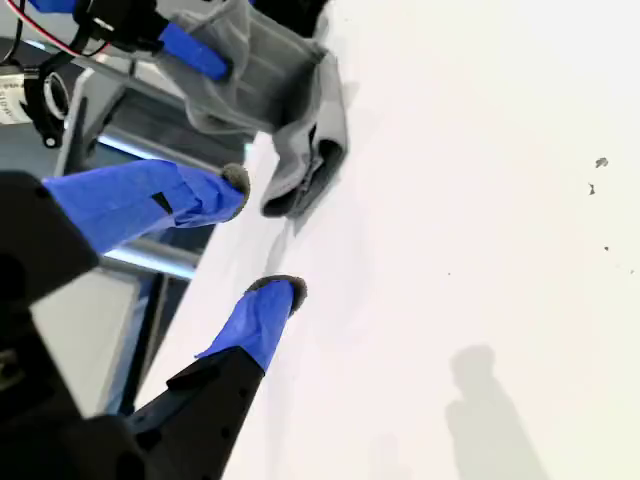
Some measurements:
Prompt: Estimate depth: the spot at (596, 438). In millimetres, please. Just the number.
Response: 116

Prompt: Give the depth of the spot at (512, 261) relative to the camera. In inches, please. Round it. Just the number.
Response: 6

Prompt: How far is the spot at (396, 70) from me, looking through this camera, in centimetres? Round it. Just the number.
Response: 30

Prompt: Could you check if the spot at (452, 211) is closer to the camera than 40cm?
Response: yes

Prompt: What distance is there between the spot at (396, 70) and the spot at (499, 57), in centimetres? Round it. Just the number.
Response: 11

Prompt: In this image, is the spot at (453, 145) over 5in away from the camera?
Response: yes

